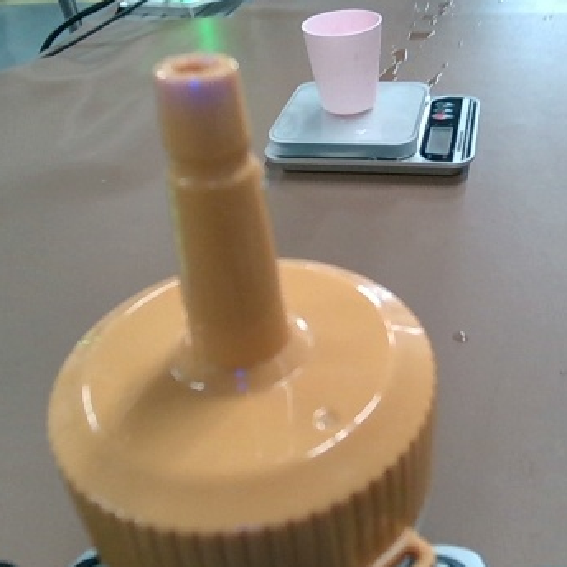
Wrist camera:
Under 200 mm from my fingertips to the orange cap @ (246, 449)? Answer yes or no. yes
